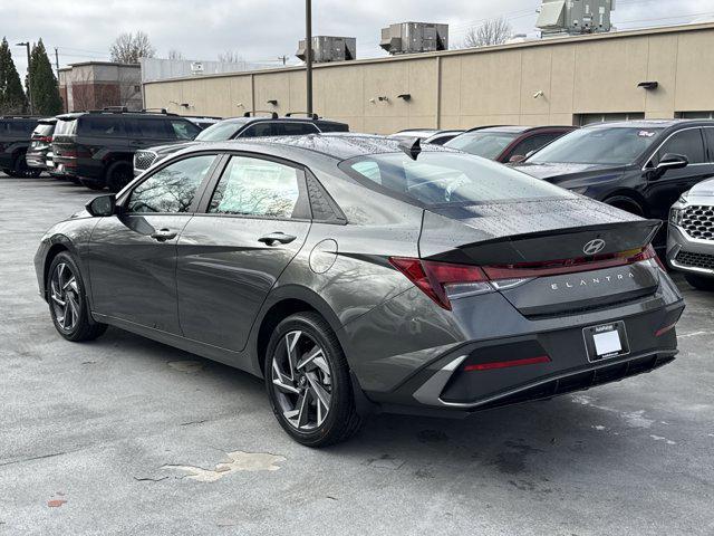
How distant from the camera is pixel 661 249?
927cm

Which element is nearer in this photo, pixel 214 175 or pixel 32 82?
pixel 214 175

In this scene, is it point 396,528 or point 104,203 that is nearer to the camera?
point 396,528

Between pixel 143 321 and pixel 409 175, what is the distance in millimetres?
2151

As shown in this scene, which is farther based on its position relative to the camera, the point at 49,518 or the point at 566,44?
the point at 566,44

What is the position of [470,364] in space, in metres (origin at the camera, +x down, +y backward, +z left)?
(0.42, -3.74, -0.49)

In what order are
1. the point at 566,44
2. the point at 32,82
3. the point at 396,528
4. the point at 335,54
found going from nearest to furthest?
the point at 396,528 < the point at 566,44 < the point at 335,54 < the point at 32,82

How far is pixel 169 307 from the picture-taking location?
5379 mm

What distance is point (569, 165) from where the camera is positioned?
31.4 feet

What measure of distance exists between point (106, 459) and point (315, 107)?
113 ft

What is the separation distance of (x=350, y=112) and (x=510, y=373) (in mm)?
32774

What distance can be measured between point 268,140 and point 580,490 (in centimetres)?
277

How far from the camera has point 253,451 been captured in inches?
174

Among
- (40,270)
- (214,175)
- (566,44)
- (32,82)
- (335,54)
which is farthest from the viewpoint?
(32,82)

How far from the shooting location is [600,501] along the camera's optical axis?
3812mm

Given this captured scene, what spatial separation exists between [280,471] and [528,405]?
1.69m

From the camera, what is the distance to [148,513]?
145 inches

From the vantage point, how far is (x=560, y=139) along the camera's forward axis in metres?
10.8

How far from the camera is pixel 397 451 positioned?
14.5ft

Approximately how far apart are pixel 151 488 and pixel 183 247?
5.60 ft

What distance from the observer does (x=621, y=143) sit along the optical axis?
981cm

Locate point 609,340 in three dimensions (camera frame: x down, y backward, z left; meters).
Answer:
(0.34, -4.09, -1.20)

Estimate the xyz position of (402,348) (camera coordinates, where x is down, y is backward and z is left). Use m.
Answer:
(0.37, -3.90, -0.21)
